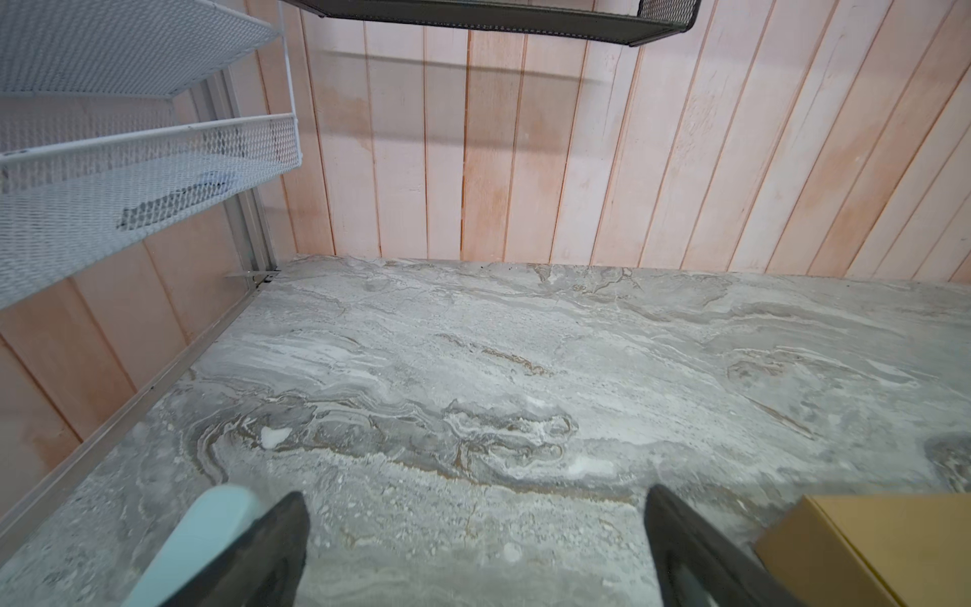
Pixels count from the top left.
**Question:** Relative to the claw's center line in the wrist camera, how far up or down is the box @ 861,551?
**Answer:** Down by 7.2 cm

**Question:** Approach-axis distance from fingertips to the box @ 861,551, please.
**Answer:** Approximately 2.8 cm

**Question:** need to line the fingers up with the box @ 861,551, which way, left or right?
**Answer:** Right

